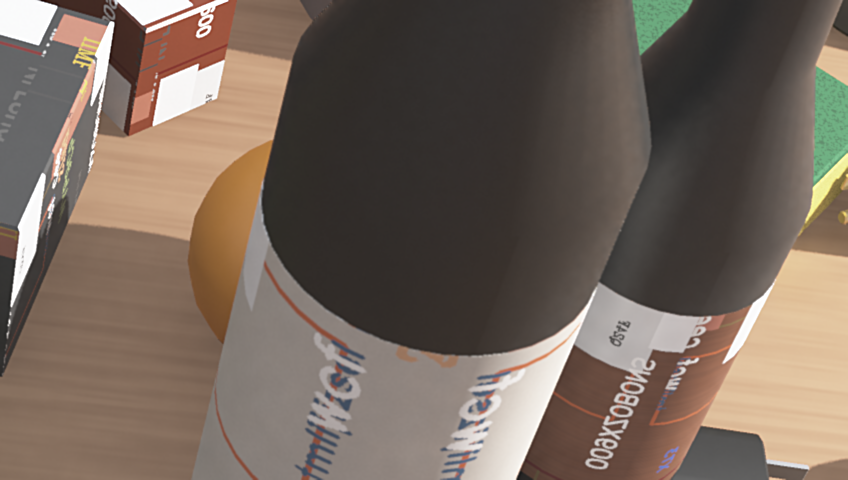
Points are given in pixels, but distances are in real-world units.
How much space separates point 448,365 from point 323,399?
0.031 m

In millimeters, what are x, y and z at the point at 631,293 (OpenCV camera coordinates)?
(50, 13, 485)

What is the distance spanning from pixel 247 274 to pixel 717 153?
0.363 ft

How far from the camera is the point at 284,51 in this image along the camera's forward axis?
699 millimetres

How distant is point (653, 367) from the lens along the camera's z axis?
501mm

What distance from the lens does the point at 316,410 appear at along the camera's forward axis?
0.434 meters

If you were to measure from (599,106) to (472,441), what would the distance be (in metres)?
0.089

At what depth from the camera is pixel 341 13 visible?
1.307ft

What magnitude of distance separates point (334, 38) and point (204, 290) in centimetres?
18.6

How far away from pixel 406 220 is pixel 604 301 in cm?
11.4

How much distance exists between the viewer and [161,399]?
58.1cm

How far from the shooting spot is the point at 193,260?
57.4 centimetres

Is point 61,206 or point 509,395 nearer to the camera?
point 509,395

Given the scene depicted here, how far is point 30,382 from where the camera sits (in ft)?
1.886

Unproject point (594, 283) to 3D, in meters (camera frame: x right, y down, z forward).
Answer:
(0.036, 0.009, 0.425)

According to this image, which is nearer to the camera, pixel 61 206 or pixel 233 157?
pixel 61 206

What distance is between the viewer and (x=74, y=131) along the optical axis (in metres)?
0.579

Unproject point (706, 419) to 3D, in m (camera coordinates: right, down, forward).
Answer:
(0.087, 0.055, 0.624)

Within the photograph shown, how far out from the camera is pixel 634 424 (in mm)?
517

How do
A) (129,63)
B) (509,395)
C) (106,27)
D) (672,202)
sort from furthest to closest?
(129,63) > (106,27) > (672,202) > (509,395)

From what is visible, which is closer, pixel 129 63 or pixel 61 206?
pixel 61 206

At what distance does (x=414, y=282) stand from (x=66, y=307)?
224 millimetres

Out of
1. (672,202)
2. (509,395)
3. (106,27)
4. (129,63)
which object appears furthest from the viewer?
(129,63)
